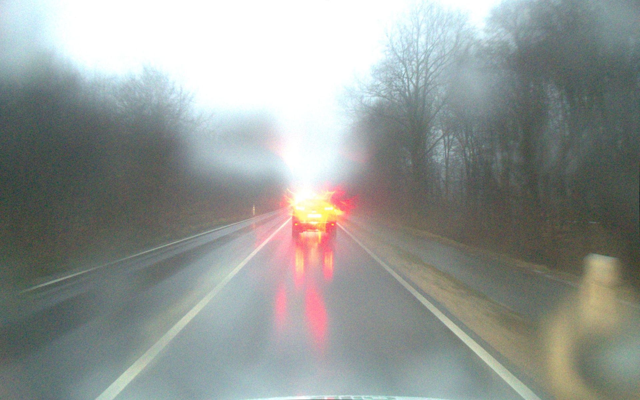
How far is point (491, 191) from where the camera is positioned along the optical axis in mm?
24921

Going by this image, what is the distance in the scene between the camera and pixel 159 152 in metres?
45.5

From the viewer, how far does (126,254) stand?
15516mm

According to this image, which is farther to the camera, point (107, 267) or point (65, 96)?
point (65, 96)

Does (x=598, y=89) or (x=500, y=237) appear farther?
(x=500, y=237)

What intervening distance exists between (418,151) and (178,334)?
39.1 m

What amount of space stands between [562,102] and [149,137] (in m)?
30.9

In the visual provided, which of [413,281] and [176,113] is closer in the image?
[413,281]

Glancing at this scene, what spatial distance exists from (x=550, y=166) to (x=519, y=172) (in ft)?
7.96

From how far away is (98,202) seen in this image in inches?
1085

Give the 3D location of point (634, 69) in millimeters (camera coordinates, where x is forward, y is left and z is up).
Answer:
(15495, -8899, 3498)

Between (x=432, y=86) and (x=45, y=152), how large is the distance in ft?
93.3

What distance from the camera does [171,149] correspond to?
4620 centimetres

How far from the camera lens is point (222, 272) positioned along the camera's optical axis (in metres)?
10.1

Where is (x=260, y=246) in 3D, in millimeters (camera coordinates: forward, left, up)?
(16896, 2040, -1479)

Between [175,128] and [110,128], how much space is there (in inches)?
561

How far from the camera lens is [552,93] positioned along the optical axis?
19522mm

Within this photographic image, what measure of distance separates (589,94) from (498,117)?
15.9ft

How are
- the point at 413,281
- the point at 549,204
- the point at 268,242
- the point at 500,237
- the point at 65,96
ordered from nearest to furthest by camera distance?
1. the point at 413,281
2. the point at 268,242
3. the point at 549,204
4. the point at 500,237
5. the point at 65,96

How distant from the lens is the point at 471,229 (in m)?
29.1

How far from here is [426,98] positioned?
42723 mm

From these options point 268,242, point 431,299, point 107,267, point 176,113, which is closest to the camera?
point 431,299

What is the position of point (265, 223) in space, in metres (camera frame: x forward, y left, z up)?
(19.79, 2.19, -0.95)
